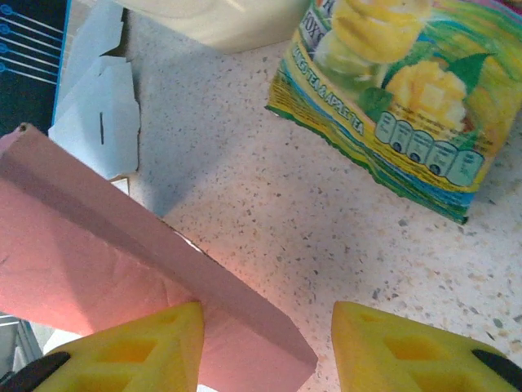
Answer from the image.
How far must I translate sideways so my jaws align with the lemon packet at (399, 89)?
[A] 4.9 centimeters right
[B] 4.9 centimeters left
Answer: A
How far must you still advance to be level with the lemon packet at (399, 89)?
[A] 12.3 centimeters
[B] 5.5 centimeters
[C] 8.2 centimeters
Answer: B
